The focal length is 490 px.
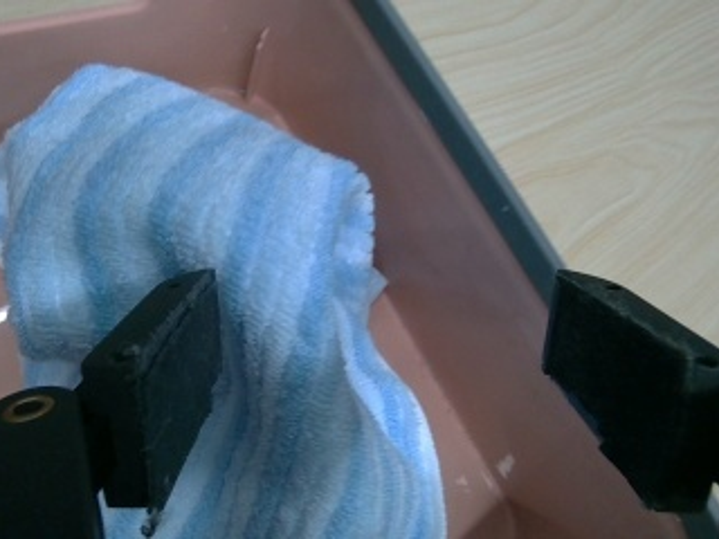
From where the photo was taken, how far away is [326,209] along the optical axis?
0.412 feet

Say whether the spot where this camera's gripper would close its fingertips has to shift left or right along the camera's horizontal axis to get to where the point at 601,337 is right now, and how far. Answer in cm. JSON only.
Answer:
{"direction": "right", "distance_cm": 3.5}

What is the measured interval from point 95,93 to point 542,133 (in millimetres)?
250

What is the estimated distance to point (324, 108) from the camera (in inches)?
8.09

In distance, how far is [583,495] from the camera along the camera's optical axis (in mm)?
172

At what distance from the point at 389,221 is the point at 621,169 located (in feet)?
0.638

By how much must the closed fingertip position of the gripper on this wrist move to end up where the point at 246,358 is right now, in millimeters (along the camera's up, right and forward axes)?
(-14, -33, 4)

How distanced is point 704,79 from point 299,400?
423 mm

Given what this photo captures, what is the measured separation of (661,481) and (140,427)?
0.073 metres

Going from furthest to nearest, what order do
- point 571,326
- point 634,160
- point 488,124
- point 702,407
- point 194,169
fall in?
point 634,160 > point 488,124 > point 194,169 > point 571,326 > point 702,407

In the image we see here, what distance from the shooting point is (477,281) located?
17.2cm

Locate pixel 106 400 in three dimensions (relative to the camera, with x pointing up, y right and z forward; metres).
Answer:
(-0.017, -0.033, 0.063)

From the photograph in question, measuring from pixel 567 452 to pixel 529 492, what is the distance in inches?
1.42

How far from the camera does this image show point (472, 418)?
20.7 cm

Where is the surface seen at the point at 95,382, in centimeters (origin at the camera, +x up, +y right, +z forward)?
(-1.5, -3.5, 6.2)

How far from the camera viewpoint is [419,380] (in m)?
0.215

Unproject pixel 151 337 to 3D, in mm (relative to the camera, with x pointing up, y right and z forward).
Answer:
(-10, -30, 69)

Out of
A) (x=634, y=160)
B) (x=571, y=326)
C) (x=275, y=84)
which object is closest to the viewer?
(x=571, y=326)

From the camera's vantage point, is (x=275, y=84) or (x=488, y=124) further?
(x=488, y=124)

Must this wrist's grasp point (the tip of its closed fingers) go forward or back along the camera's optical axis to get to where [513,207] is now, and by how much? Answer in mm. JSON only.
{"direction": "forward", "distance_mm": 35}

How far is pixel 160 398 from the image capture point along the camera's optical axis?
0.225 ft

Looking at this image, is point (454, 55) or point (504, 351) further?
point (454, 55)

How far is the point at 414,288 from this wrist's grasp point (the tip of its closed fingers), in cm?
9.2

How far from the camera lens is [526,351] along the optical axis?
0.166 metres

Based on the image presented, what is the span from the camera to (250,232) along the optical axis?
0.118m

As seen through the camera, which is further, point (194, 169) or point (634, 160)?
point (634, 160)

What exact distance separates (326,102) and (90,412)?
16.6 centimetres
